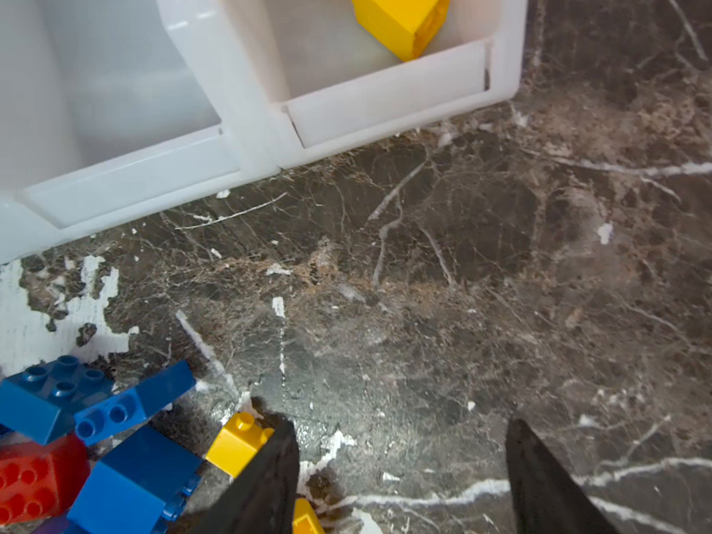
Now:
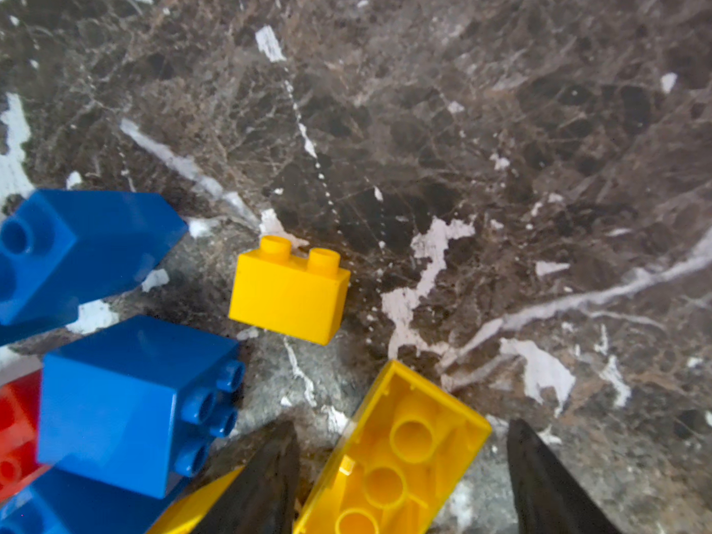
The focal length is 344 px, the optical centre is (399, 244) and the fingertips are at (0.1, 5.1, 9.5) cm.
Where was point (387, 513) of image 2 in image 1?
out of view
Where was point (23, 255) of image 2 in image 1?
[118, 424]
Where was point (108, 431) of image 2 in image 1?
[114, 513]
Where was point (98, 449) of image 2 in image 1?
[104, 522]
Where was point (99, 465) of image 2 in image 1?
[101, 530]
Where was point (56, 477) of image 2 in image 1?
[76, 531]
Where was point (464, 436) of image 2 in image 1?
out of view
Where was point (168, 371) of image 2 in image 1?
[161, 483]
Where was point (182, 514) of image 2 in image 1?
out of view
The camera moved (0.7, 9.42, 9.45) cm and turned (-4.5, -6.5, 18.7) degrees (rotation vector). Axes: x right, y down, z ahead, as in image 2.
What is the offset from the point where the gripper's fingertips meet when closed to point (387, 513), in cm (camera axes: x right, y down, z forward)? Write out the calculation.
Same point in image 1: out of view, so can't triangulate
Depth by eye ≈ 9.5 cm
Right of the camera ≈ -0.3 cm
Down from the camera ≈ 6.9 cm
Offset = (right, down, depth) - fingertips = (-0.3, 6.9, 9.5) - (0.1, 5.1, 9.5) = (-0.4, 1.8, 0.0) cm
Between the fingers? maybe
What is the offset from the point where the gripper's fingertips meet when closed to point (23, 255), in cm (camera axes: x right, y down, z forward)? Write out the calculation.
Same point in image 1: (118, 424)
Lens distortion: small
Corrected for the turn = (118, 424) rotated by (4.5, 6.5, -18.7) degrees = (246, 445)
Disparity in x = 246 - 23 = 223 px
Pixels from centre = 246 - 399 = -153 px
Depth = (focal length * move right - pixels from centre * move ahead) / disparity = (344 * 0.7 - (-153) * 9.45) / 223 = (240.8 - (-1445.85)) / 223 = 1686.65 / 223 = 7.6 cm
Right of the camera = (x - centre x) * depth / focal length = (23 - 399) * 7.6 / 344 = -8.3 cm
Down from the camera = (y - centre y) * depth / focal length = (255 - 244) * 7.6 / 344 = 0.2 cm
Offset = (right, down, depth) - fingertips = (-8.3, 0.2, 7.6) - (0.1, 5.1, 9.5) = (-8.4, -4.9, -1.9) cm
Between the fingers? no
